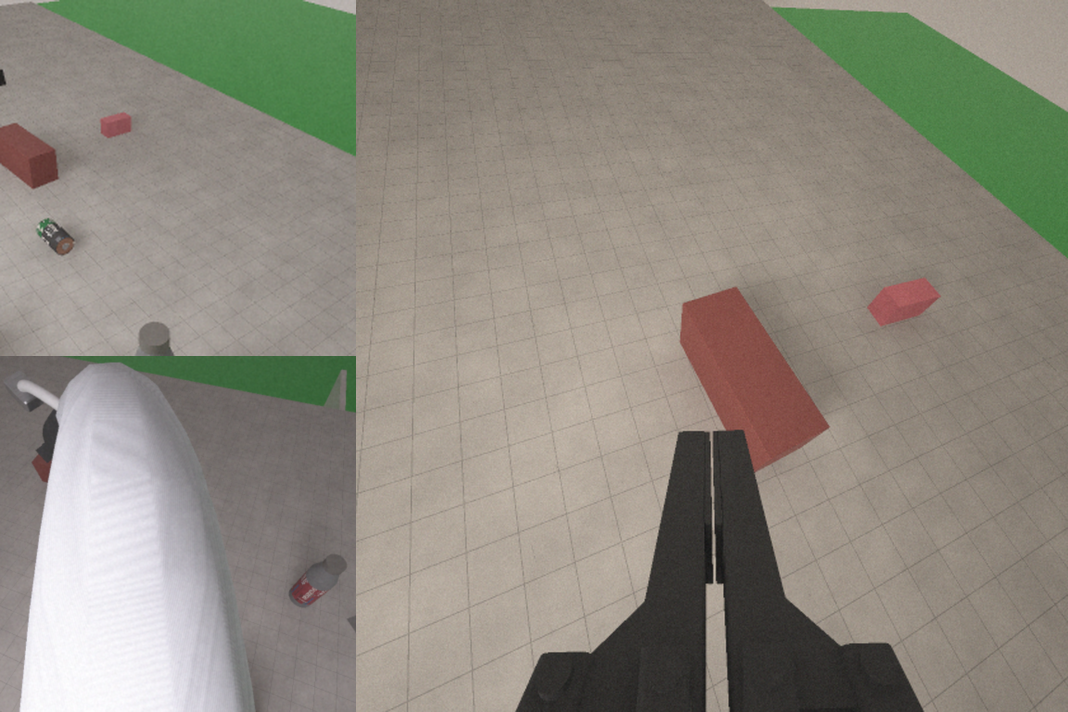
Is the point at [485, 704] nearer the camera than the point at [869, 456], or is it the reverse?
the point at [485, 704]
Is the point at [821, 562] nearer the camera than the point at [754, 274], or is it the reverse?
the point at [821, 562]
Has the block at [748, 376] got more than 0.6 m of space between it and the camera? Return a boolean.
false
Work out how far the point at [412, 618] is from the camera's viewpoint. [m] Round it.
0.21 m
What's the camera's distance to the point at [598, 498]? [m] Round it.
0.26 m
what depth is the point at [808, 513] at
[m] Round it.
0.27 m
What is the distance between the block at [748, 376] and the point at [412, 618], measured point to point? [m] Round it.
0.27 m
